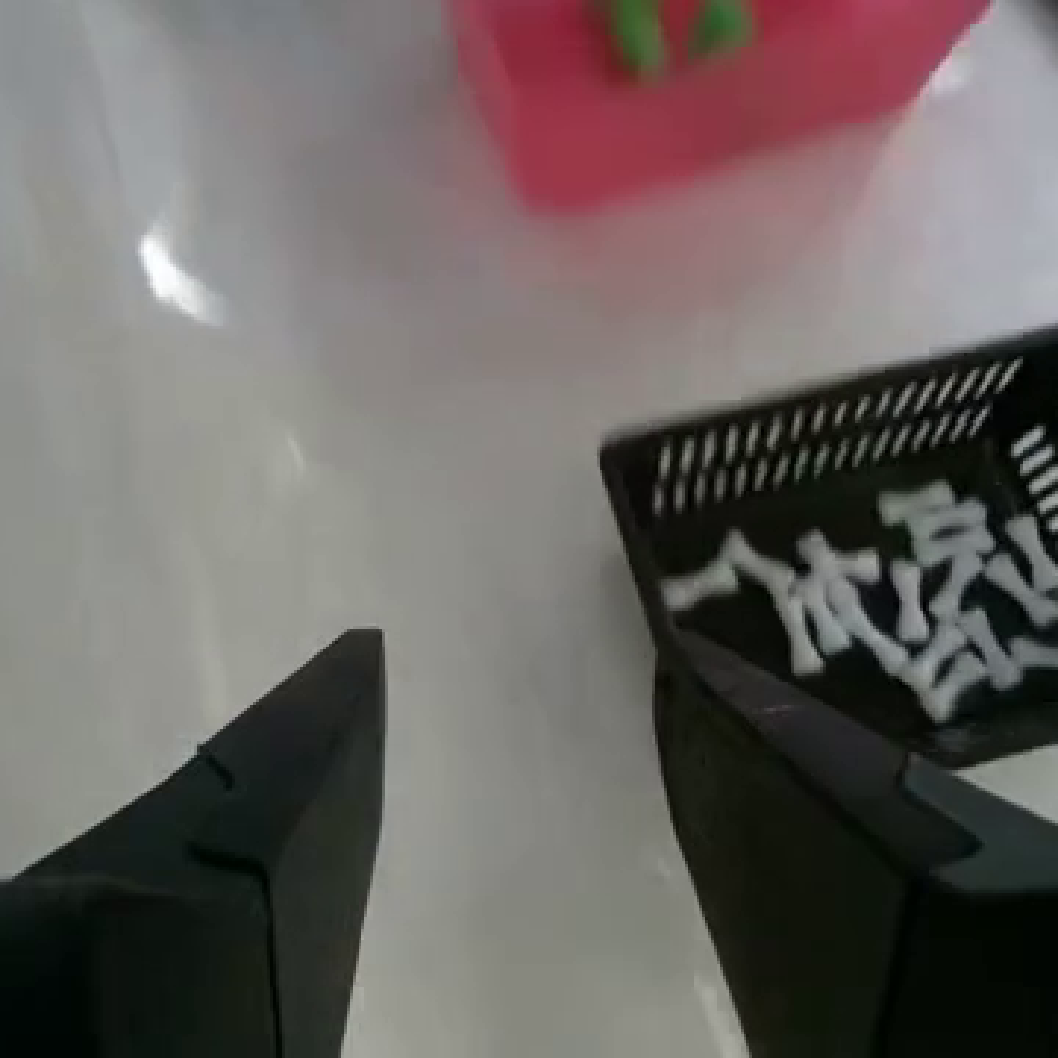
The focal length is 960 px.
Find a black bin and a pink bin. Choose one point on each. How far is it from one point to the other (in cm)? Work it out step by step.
Black bin: pixel (1009, 421), depth ≈ 30.6 cm
Pink bin: pixel (598, 133), depth ≈ 32.5 cm
Gap across the image ≈ 16.4 cm
Depth gap = 32.5 − 30.6 = 1.9 cm
Distance = √(gap across the image² + depth gap²) = √(16.4² + 1.9²) = 16.5 cm
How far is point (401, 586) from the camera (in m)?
0.32
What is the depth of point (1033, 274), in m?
0.35
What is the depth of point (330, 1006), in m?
0.08
